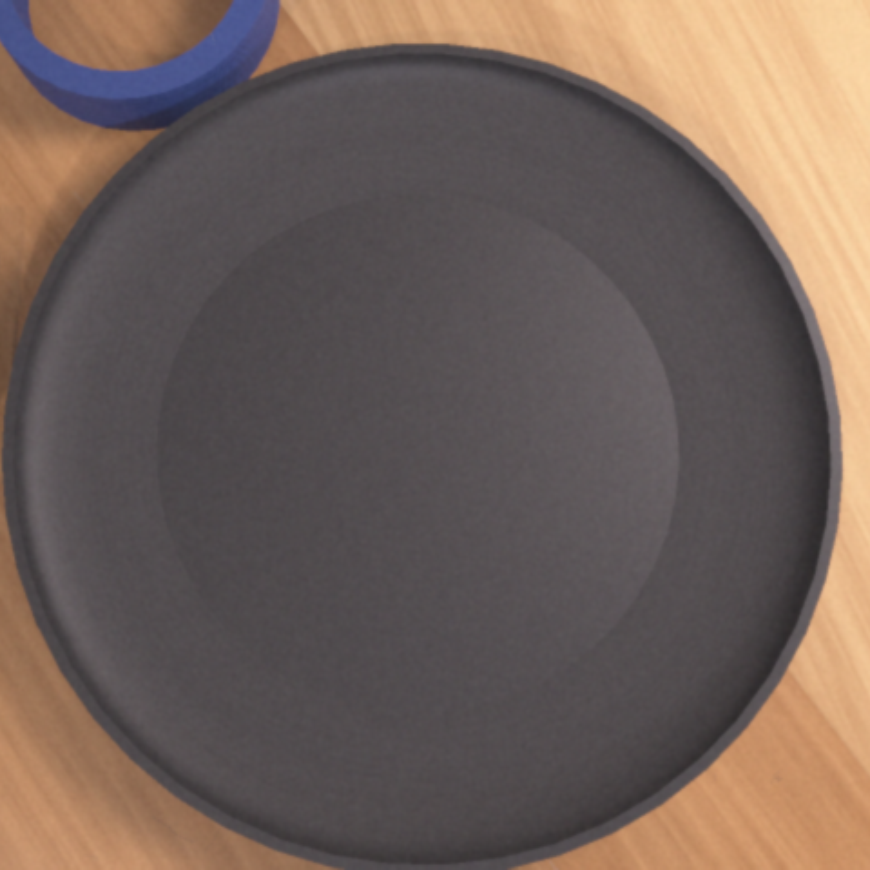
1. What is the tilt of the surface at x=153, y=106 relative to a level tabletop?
90 deg
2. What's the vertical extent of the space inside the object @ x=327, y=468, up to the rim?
17mm
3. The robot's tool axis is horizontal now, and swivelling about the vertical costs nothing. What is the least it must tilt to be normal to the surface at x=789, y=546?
61 deg
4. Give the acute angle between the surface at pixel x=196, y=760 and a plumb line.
61 deg
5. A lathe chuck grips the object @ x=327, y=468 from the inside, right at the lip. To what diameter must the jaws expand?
243mm
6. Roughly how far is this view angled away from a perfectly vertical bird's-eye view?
8 deg
